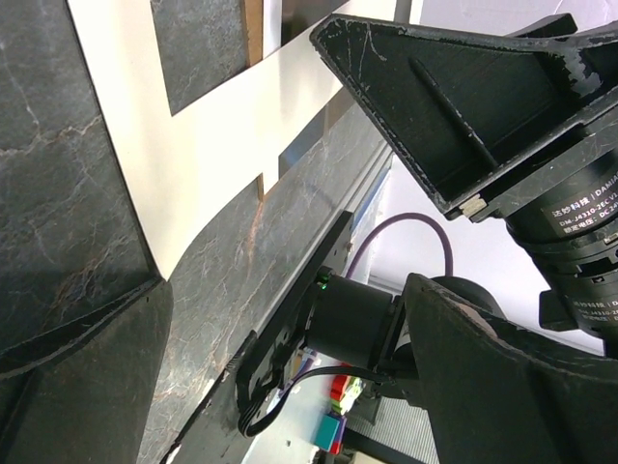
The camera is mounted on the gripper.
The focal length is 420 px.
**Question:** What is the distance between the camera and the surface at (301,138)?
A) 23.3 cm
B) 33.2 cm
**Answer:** A

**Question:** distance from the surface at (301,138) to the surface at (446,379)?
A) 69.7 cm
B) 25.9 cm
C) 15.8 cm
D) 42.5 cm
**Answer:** C

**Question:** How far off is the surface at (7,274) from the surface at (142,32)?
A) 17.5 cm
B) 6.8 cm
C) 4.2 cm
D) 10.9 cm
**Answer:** B

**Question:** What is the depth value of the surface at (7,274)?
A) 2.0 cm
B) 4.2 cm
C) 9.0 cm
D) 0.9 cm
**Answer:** C

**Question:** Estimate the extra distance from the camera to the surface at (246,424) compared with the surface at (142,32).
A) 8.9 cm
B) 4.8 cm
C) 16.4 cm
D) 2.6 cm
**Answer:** C

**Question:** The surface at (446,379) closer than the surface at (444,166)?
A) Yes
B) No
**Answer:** A

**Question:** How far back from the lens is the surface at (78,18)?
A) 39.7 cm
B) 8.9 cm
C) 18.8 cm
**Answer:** B

